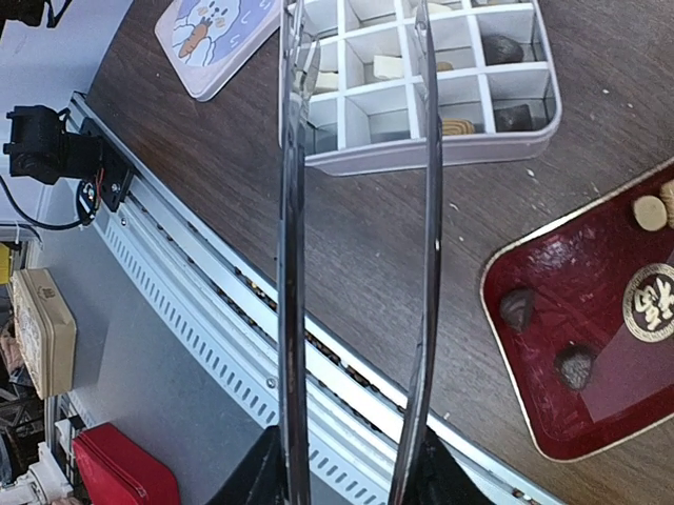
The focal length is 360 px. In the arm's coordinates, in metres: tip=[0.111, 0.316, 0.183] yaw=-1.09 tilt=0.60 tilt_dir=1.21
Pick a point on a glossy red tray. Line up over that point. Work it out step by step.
Glossy red tray: pixel (583, 260)
Going straight down, the gripper lands at: (445, 327)
Error right in the picture: about 0.101 m
Error up in the picture: about 0.046 m
Picture right, in the arm's axes = (cos(yaw), sin(yaw)) = (cos(-1.09), sin(-1.09)) = (0.462, -0.887)
Picture up, in the arm's axes = (-sin(yaw), cos(yaw)) = (0.887, 0.462)
Move = error right * picture right + error up * picture up = 0.101 * (0.462, -0.887) + 0.046 * (0.887, 0.462) = (0.087, -0.068) m
New position = tip + move = (0.111, 0.316) + (0.087, -0.068) = (0.198, 0.248) m
Length of the move = sqrt(0.087^2 + (-0.068)^2) = 0.110 m
Already lined up (within 0.02 m)? 0.110 >= 0.02, so no
